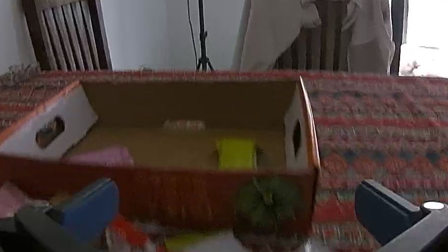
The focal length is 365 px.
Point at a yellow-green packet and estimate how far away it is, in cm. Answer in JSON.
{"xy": [235, 153], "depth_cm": 39.7}
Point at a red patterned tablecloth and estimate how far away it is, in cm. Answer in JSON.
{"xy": [432, 134], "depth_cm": 45.5}
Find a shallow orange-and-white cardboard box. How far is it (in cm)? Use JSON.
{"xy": [158, 183], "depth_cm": 28.5}
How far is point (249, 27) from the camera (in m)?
1.273
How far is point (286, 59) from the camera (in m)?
1.287
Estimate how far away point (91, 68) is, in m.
1.215
